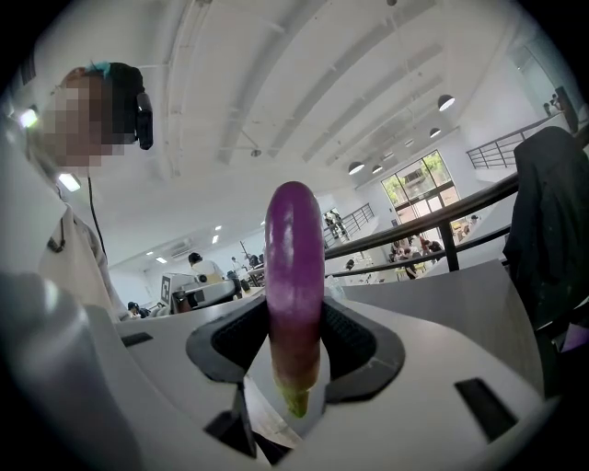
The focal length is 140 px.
| distance camera to the point at column 409, row 162 | 494 cm |
| camera range gap the point at column 317, row 171 over the eggplant at column 295, row 268 | 509 cm |
| depth to the point at column 181, row 145 | 186 cm |
| camera-nearest of the point at column 376, row 293 and the point at column 302, row 273 | the point at column 302, row 273 |
| estimated depth of the point at column 253, row 165 | 367 cm |
